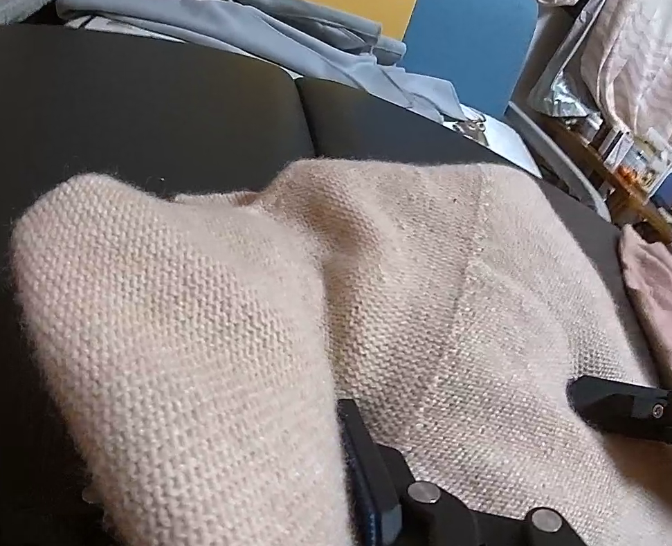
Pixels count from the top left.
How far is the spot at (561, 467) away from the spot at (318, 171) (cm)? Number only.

13.6

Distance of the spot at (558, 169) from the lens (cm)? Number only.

92.1

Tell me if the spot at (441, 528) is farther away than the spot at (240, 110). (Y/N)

N

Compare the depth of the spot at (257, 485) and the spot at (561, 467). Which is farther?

spot at (561, 467)

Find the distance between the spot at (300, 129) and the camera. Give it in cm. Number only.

31.8

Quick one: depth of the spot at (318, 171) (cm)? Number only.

16.4

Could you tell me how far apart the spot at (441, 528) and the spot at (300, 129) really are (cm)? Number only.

30.1

